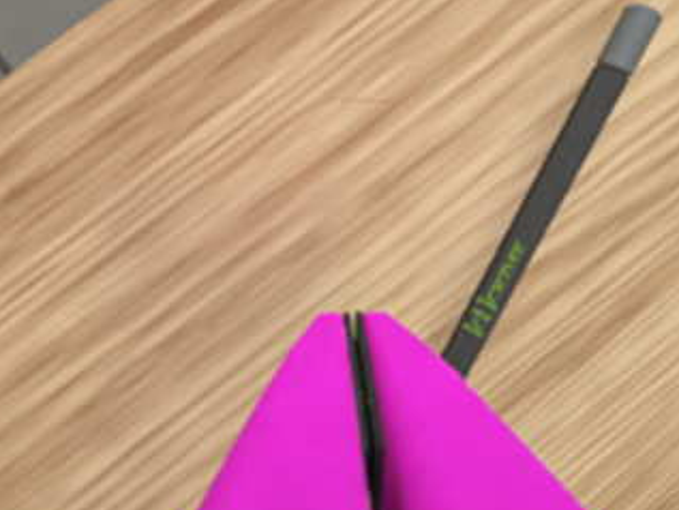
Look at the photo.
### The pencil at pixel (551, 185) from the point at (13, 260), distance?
It's about 4.2 inches.

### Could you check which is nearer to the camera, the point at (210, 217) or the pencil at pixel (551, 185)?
Should be the point at (210, 217).

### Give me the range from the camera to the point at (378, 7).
About 4.1 inches from the camera.

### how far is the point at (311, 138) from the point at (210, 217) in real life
About 0.9 inches, straight-line.

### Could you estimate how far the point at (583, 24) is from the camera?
4.8 inches.

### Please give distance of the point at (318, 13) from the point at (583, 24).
That's roughly 2.3 inches.

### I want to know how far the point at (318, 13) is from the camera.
3.9 inches.

